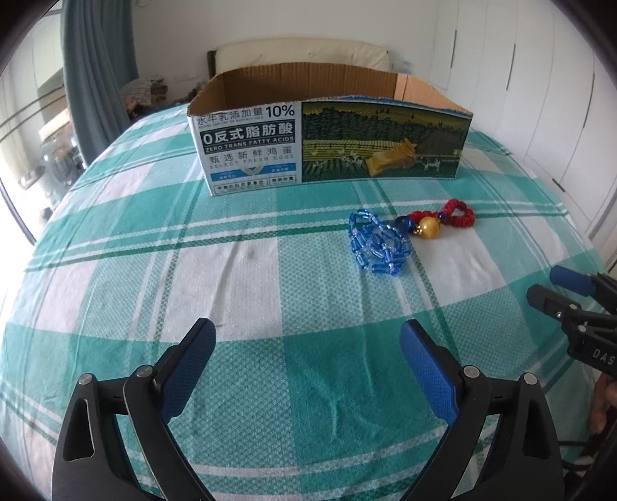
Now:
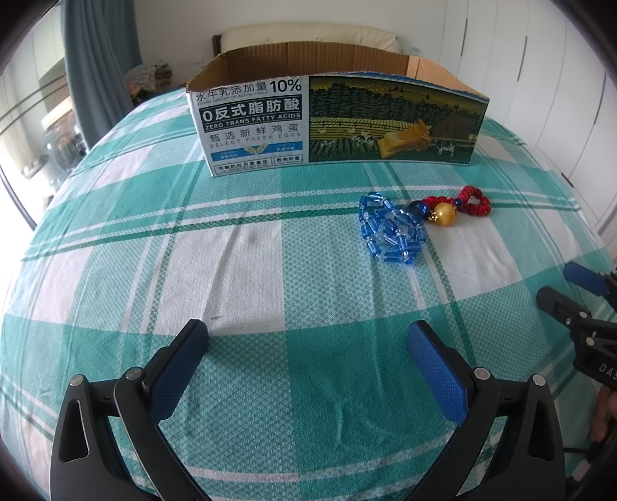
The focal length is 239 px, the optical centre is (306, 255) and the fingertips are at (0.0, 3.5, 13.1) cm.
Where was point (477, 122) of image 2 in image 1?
[461, 137]
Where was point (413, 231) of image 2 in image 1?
[398, 244]
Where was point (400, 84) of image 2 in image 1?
[386, 106]
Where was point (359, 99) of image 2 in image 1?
[348, 122]
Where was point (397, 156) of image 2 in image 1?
[385, 174]
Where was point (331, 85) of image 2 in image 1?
[322, 110]
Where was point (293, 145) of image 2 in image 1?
[287, 167]
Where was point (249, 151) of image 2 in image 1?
[246, 172]
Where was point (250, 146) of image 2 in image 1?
[247, 168]
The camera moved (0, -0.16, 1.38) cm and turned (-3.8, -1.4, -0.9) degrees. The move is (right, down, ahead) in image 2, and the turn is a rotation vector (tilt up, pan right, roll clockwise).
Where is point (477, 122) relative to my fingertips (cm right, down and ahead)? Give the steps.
Same point in image 1: (461, 137)
Lens distortion: too large to triangulate
Estimated depth: about 16.3 cm
Right of the camera: about 17.0 cm
Down from the camera: about -13.2 cm
Offset = (right, down, depth) - fingertips = (17.0, -13.2, 16.3) - (0.0, 3.5, 13.1) = (17.0, -16.7, 3.2) cm
Is that point where the fingertips would close? no
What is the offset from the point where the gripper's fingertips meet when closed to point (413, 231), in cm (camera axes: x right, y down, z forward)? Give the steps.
Same point in image 1: (398, 244)
Lens distortion: small
Corrected for the turn = (398, 244) rotated by (3.8, 1.4, 0.9) degrees = (406, 229)
Disparity in x = 406 - 413 = -7 px, too small to triangulate
Estimated depth: about 14.2 cm
Right of the camera: about 6.9 cm
Down from the camera: about -1.5 cm
Offset = (right, down, depth) - fingertips = (6.9, -1.5, 14.2) - (0.0, 3.5, 13.1) = (6.9, -5.0, 1.1) cm
Is that point where the fingertips would close? no
